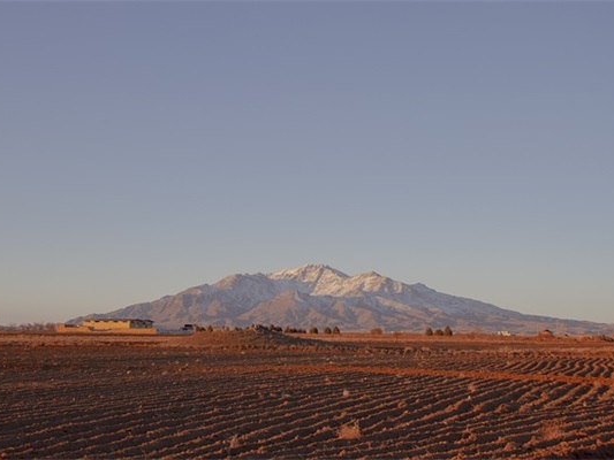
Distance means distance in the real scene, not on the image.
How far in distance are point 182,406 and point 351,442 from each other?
7.10m

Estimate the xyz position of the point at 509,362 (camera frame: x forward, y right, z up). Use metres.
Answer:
(47.01, 12.07, -7.92)

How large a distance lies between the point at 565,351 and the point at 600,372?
31706 millimetres

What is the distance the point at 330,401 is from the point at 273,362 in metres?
22.4

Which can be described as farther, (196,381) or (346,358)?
(346,358)

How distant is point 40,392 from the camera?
25.5m

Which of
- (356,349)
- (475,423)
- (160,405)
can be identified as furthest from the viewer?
(356,349)

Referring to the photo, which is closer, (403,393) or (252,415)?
(252,415)

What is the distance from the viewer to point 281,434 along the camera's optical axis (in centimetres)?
1668

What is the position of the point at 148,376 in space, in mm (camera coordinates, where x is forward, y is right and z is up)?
(33044, -6628, -6128)

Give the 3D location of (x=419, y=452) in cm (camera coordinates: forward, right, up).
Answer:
(1451, 207, -409)

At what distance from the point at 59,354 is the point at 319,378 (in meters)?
26.8

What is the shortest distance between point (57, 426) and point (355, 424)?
668 cm

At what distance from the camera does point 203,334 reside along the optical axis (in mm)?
74627

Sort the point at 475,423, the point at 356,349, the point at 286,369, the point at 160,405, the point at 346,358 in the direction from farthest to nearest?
the point at 356,349
the point at 346,358
the point at 286,369
the point at 160,405
the point at 475,423

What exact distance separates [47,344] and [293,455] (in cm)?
6344

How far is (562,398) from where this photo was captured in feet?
81.1

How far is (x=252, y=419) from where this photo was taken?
18930 mm

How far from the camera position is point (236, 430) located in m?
17.1

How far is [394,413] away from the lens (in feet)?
66.2

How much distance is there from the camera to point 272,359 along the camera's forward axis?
49.2 metres

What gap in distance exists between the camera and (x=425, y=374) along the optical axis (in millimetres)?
35091

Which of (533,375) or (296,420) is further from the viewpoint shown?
(533,375)
